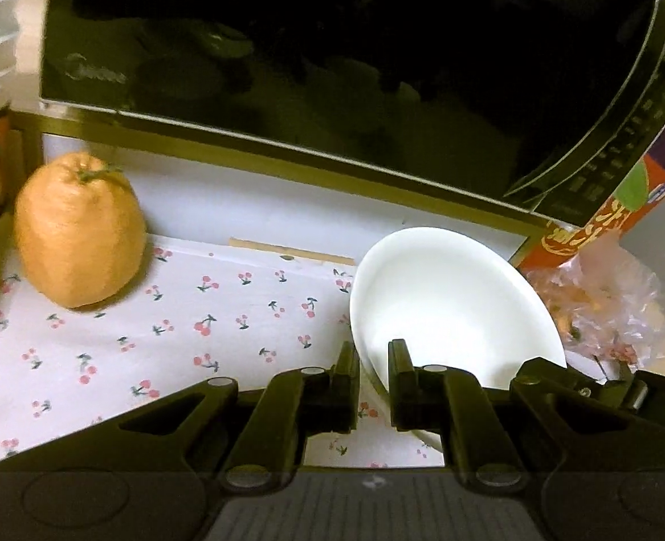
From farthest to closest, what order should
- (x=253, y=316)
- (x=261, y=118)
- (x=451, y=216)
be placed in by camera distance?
1. (x=451, y=216)
2. (x=253, y=316)
3. (x=261, y=118)

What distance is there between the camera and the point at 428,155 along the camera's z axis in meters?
0.268

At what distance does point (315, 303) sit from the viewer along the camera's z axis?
13.16 inches

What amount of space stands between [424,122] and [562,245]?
17.00 inches

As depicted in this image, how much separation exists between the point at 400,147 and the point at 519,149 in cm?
8.8

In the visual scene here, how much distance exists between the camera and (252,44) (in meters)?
0.204

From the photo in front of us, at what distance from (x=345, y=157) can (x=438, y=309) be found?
0.370ft

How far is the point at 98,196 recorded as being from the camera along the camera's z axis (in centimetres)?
21.2

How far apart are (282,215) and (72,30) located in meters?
0.217

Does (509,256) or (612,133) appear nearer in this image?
(612,133)

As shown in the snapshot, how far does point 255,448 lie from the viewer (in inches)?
2.74

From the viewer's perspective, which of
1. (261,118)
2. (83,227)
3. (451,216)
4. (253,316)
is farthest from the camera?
(451,216)

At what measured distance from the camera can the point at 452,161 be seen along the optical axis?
273mm

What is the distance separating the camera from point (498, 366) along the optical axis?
20.3cm

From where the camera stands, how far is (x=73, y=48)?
7.13 inches

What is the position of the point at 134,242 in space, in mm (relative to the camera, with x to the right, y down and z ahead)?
(-124, -16, 244)

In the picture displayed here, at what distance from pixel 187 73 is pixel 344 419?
19.9cm

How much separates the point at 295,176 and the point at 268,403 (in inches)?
10.12

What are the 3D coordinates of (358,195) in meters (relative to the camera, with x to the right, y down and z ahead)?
(0.021, -0.062, 0.344)

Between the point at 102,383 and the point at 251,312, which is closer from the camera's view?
the point at 102,383

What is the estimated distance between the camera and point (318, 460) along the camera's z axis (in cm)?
23.6

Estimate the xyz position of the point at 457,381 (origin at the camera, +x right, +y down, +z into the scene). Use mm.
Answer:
(30, 27, 97)

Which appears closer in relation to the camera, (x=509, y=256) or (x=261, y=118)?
(x=261, y=118)
